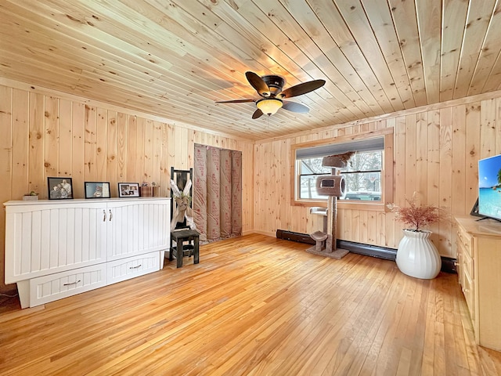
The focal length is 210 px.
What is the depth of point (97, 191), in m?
2.826
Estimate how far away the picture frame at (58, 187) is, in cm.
251.8
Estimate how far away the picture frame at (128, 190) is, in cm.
309.5
